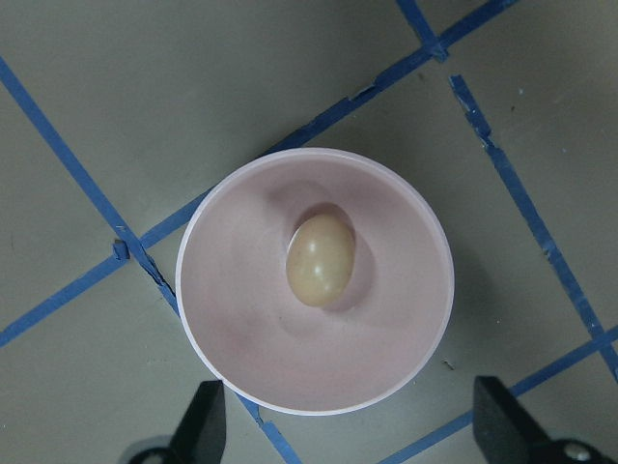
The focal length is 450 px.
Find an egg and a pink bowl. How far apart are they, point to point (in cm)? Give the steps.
Egg: at (321, 250), depth: about 26.5 cm
Pink bowl: at (296, 358), depth: about 28.4 cm
Gap across the image: about 7.1 cm
Depth gap = 28.4 - 26.5 = 1.9 cm
Distance = sqrt(gap across the image^2 + depth gap^2) = sqrt(7.1^2 + 1.9^2) = 7.3 cm
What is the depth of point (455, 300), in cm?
31.1
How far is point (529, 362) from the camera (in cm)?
31.9
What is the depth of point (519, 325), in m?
0.314
